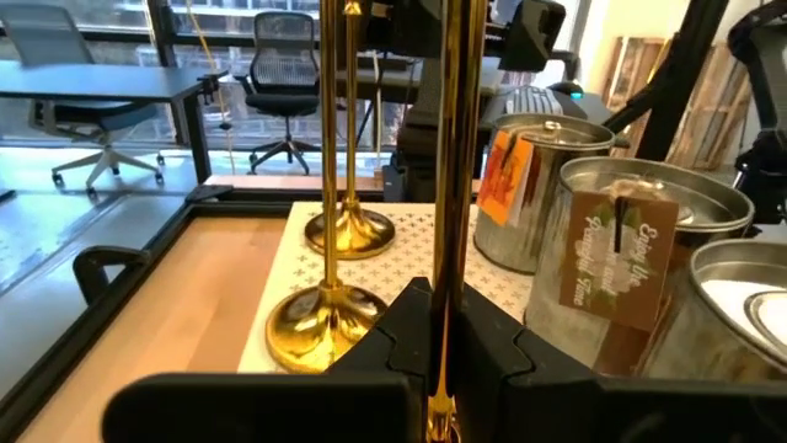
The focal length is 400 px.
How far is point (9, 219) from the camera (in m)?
2.272
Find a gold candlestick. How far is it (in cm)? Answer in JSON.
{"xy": [364, 228], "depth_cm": 29.1}
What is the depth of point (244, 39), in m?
2.977
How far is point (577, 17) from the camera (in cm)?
308.5
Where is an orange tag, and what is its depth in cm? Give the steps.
Position in the image: (507, 164)
Edges: (487, 215), (515, 142)
Size in the image = sqrt((515 - 487)^2 + (215 - 142)^2) = 78 px
True size: about 4.8 cm
Distance = focal length * true size / size in the image = 400 * 4.8 / 78 = 24.6 cm
